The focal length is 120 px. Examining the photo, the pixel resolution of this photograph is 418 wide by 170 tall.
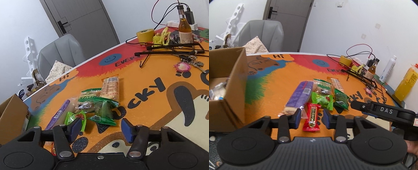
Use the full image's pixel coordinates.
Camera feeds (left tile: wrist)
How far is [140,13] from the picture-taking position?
0.967 m

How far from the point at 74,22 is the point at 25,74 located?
4.004 feet

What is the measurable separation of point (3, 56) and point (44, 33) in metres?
0.898

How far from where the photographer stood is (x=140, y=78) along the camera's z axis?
0.290 m

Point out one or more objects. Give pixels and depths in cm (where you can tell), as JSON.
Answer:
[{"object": "black wire rack", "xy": [170, 48]}, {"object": "light green pack", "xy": [74, 117]}, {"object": "brown bottle", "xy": [184, 29], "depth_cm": 29.8}, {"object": "dark green pack", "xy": [103, 112], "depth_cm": 20.6}]

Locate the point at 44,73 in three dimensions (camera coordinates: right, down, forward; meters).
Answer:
(-0.569, -0.116, 1.012)

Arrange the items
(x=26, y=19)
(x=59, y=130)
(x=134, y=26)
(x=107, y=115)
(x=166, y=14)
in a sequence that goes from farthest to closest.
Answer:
(x=26, y=19)
(x=134, y=26)
(x=166, y=14)
(x=107, y=115)
(x=59, y=130)

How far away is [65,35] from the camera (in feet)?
3.379

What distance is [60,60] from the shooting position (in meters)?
1.072

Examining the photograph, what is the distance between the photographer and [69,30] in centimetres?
171.8

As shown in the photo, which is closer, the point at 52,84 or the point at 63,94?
the point at 63,94

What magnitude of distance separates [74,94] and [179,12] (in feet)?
1.469

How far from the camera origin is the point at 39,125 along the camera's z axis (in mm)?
298

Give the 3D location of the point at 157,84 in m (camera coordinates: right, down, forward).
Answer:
(0.119, -0.002, 0.246)

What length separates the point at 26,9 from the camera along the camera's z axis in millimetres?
1307

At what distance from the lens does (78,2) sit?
153.9 cm

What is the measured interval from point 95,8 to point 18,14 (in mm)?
1306

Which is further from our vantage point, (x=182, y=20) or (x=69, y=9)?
(x=69, y=9)
